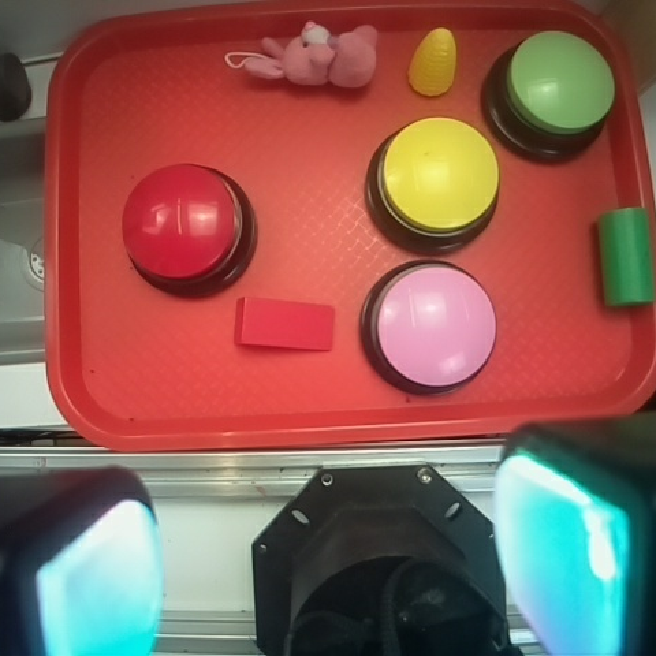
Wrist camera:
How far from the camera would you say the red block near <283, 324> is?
30.0cm
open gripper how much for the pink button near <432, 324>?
7.5cm
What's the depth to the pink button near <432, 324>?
28.2cm
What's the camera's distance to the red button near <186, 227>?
28.2cm
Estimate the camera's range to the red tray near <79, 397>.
30.0cm
